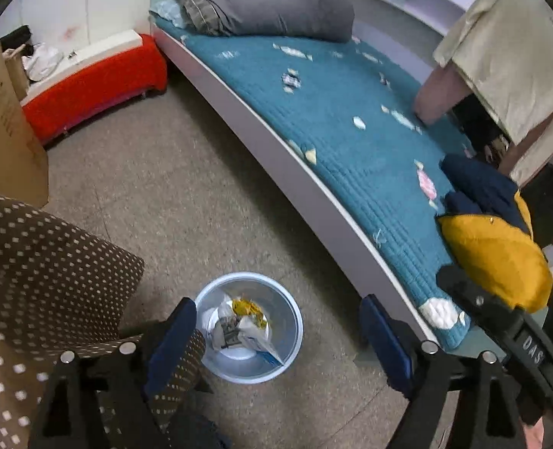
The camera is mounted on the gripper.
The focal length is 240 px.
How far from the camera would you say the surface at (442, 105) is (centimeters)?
about 57.0 cm
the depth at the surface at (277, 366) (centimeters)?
about 46.1 cm
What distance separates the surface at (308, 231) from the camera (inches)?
about 35.0 in
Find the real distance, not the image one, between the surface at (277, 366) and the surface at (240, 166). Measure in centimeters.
about 76.0 cm
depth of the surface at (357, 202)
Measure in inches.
about 17.8 in
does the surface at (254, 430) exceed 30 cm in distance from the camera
yes
